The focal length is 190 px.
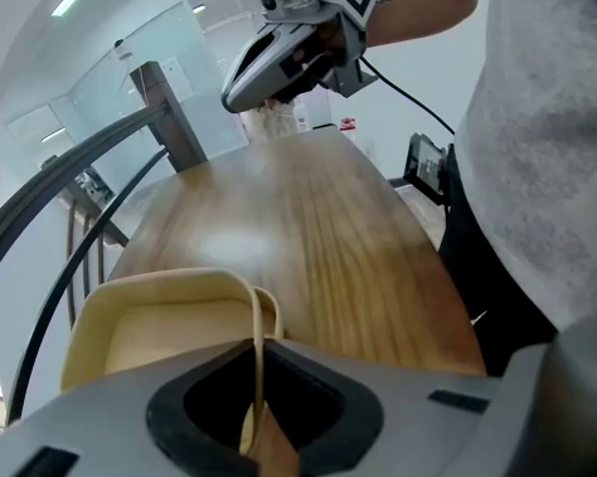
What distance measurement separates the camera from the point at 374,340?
16.8 cm

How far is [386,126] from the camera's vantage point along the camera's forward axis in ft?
5.635

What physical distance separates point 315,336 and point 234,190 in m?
0.341

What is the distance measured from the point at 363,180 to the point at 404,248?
0.512 ft

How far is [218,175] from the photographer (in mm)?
481

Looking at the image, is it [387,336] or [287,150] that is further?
[287,150]

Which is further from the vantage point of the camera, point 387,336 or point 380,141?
point 380,141

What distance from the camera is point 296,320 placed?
193 mm

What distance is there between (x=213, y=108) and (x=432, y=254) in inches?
128.57

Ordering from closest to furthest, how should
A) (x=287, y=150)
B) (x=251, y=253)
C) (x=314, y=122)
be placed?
(x=251, y=253)
(x=287, y=150)
(x=314, y=122)

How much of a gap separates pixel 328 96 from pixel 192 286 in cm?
266.8

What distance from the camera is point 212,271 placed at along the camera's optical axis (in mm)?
120

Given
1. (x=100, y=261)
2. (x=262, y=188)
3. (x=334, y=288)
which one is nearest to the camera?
(x=334, y=288)

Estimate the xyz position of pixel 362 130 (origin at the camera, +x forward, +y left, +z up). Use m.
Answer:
(1.879, -0.700, 1.124)

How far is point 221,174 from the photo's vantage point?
1.587ft

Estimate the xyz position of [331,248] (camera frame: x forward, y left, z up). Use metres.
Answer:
(0.250, -0.043, -0.013)

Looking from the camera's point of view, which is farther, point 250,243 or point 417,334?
point 250,243

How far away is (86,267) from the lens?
3.599ft

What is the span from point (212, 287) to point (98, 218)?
0.617 m

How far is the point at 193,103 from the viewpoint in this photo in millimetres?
2240

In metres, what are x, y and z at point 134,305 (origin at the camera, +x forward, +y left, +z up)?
(0.120, 0.139, -0.059)

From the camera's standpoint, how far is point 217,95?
2.249 m
